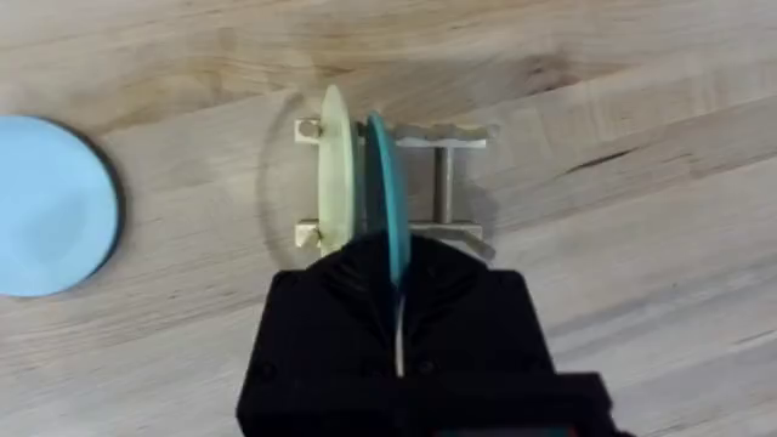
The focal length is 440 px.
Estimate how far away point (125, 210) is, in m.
0.29
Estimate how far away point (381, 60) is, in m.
0.30
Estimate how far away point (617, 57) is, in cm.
31.2
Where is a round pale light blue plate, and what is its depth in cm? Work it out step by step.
Position in the image: (57, 188)
Opposite edges: (60, 126), (60, 290)
Size in pixels = 290 − 126 = 164 px
Real size ≈ 10.5 cm
Distance = focal length × real size ÷ size in pixels = 440 × 10.5 ÷ 164 = 28.2 cm
